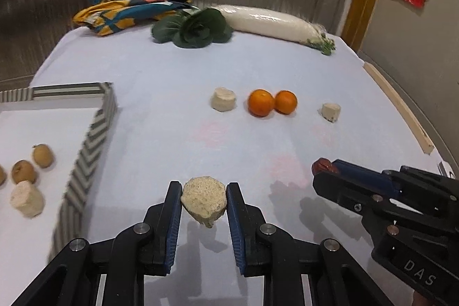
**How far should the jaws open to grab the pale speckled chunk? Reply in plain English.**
The pale speckled chunk: about 0.027 m.

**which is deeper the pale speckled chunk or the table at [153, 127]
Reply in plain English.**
Probably the table.

